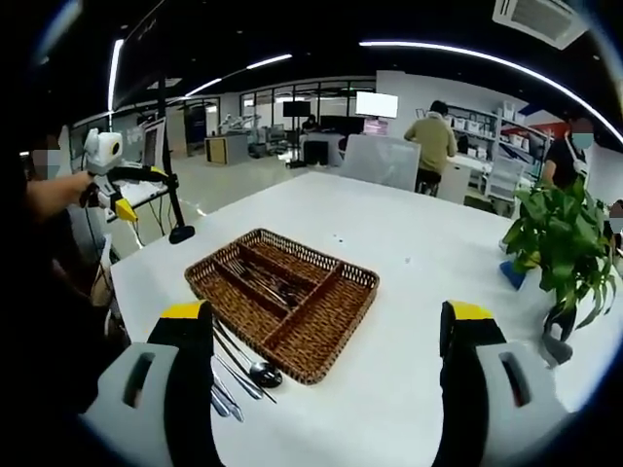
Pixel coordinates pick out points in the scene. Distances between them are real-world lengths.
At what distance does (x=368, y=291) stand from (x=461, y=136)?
184.40 inches

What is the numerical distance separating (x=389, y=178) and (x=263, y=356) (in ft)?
3.466

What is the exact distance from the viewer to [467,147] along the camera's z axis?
3.484m

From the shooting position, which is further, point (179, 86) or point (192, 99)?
point (192, 99)

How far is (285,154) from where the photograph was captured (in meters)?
5.522

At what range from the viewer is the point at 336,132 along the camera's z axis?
4398mm

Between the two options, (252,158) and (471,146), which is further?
(252,158)

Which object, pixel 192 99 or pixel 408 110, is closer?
pixel 408 110

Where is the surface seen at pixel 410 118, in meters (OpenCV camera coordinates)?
(2.062, -2.333, 4.104)

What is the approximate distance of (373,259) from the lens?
1.771 feet

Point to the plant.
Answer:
(562,255)

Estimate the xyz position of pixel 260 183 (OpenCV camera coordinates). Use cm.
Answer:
(-106.5, -59.6, 341.9)

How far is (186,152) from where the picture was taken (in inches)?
206.57

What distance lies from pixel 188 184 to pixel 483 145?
6.181m

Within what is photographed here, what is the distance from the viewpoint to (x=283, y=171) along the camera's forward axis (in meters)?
4.159

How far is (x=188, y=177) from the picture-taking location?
12.395ft

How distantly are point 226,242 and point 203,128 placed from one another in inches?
257.81

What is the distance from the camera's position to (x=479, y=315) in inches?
2.80
